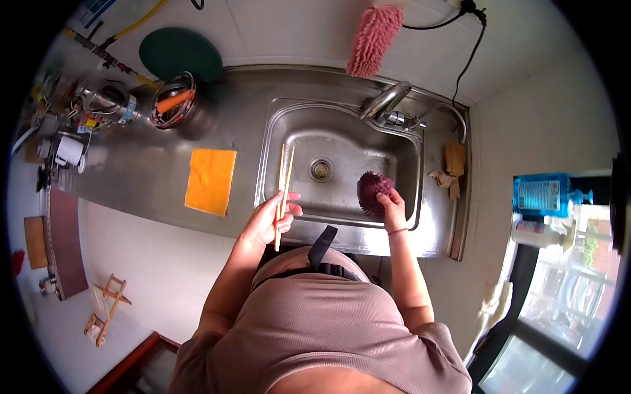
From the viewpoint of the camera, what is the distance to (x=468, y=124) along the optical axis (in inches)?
23.23

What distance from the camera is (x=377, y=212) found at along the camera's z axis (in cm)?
54.6

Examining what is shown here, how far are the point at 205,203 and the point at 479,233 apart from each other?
0.96 meters

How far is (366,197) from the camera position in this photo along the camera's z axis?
1.893 feet

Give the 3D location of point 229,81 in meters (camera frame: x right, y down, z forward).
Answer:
(-0.338, -0.473, 0.617)

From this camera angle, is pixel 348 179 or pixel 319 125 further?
pixel 348 179

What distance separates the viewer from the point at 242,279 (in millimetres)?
384

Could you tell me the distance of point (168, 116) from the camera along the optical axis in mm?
587

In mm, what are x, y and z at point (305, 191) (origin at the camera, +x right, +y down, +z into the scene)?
(-48, -55, 837)

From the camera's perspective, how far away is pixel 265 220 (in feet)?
1.36

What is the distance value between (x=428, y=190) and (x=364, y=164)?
301 mm

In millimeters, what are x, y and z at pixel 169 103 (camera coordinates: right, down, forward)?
(-545, -373, 523)

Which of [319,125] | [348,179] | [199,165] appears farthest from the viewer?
[348,179]

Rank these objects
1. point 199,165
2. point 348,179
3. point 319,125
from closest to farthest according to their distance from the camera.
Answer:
point 199,165, point 319,125, point 348,179

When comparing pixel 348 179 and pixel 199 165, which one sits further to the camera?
pixel 348 179

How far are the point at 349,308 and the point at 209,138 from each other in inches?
27.63

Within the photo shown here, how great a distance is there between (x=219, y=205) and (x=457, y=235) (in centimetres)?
86.4

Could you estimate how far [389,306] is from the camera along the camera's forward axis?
0.956 feet

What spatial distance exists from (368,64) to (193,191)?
67.9cm

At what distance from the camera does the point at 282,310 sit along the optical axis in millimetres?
241

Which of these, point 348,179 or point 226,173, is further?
point 348,179

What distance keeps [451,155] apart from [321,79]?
1.856 feet

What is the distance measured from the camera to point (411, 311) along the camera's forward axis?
36.7 cm
